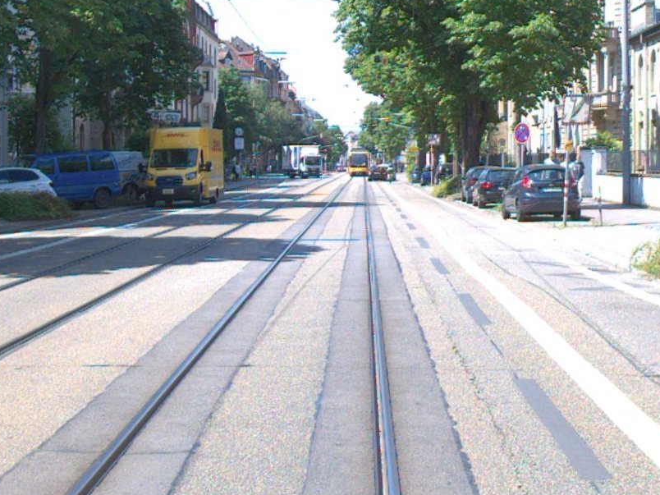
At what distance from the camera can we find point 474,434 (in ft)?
24.8

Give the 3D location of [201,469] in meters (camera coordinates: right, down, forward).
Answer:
(-0.64, 1.05, 6.74)

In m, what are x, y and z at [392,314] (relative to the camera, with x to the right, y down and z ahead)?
(0.62, 0.64, 13.19)

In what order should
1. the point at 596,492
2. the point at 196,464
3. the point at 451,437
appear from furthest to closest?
the point at 451,437, the point at 196,464, the point at 596,492

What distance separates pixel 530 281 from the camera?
17373mm

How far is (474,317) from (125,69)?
151 feet

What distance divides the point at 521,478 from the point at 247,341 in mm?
5109

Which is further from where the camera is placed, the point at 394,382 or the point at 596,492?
the point at 394,382

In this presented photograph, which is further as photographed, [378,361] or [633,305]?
[633,305]

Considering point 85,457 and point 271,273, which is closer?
point 85,457

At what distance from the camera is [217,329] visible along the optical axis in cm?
1229

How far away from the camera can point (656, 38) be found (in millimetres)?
66473

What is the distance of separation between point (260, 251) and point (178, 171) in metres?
25.8

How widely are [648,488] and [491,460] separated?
94 cm

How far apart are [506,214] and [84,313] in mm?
25309

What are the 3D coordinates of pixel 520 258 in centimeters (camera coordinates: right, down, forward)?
(314, 19, 2167)

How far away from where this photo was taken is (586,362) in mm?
10330

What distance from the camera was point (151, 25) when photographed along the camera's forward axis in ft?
189

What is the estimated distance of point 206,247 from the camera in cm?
2413

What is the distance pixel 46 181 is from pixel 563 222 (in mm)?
16324

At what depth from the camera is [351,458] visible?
273 inches

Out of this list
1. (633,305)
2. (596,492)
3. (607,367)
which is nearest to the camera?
(596,492)

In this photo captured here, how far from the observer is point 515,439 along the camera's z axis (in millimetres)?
7382
